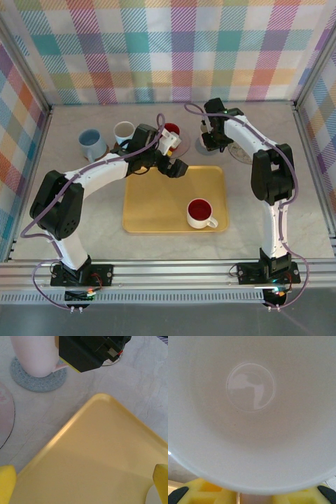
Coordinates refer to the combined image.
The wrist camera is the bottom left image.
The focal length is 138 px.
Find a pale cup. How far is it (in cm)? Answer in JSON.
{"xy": [35, 353], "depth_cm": 19.1}
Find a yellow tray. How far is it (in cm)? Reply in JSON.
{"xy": [106, 451], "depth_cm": 23.6}
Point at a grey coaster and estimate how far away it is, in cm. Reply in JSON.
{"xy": [39, 381], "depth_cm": 25.2}
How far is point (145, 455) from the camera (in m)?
0.255
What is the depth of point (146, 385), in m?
0.339
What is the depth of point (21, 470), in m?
0.184
